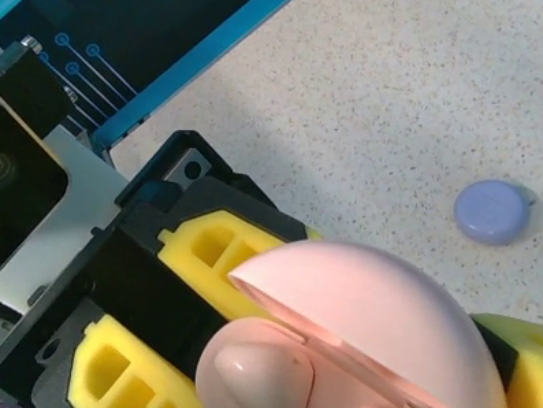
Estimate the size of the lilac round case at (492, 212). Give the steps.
Real size ≈ 4.7 cm
Endpoints: (492, 181), (492, 244)
Apparent size = 244 - 181 = 63 px
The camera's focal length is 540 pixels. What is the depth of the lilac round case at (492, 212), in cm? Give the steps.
Depth = focal length · real size / apparent size = 540 · 4.7 / 63 = 40.3 cm
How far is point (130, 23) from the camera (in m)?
0.71
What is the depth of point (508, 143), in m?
0.43
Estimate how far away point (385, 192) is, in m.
0.46
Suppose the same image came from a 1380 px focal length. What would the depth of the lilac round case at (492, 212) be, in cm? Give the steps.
Depth = focal length · real size / apparent size = 1380 · 4.7 / 63 = 103.0 cm
